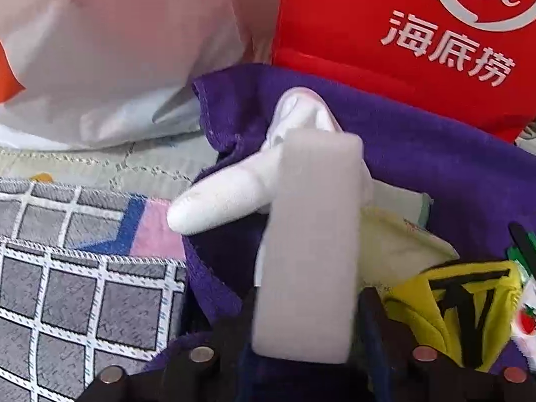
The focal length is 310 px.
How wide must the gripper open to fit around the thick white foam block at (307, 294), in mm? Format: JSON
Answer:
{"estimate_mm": 30}
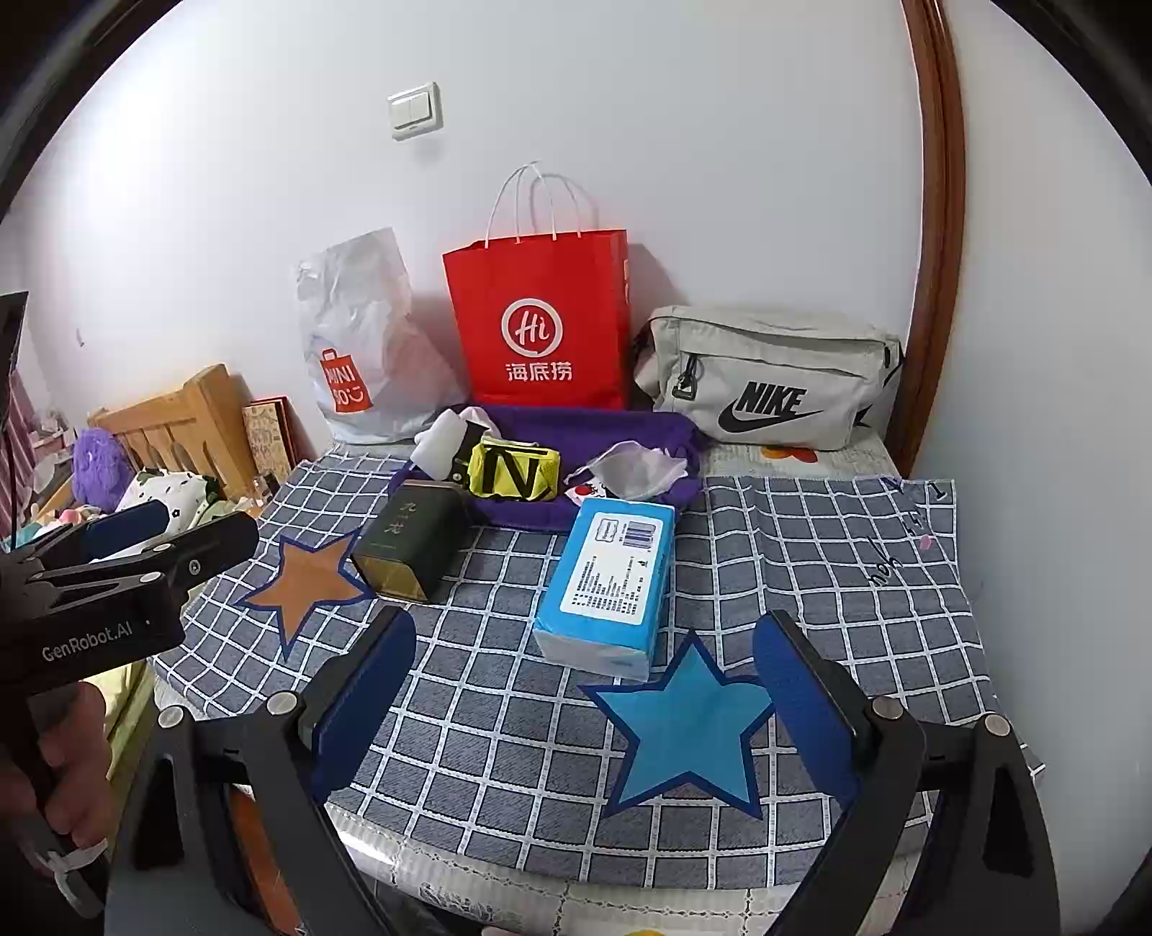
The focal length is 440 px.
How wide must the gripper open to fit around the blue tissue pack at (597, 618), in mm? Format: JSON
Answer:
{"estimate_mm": 90}
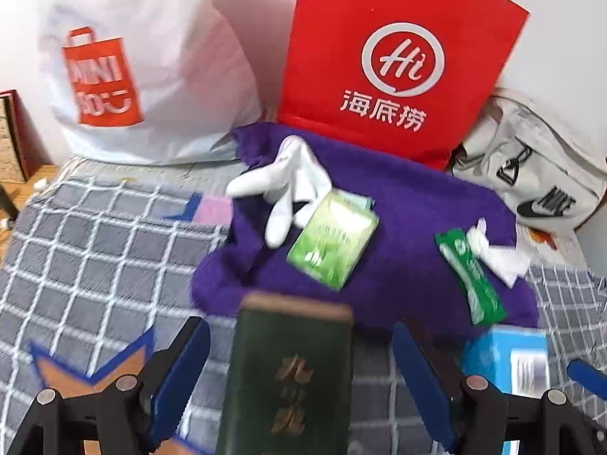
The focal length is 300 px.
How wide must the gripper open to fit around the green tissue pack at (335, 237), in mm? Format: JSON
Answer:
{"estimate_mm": 54}
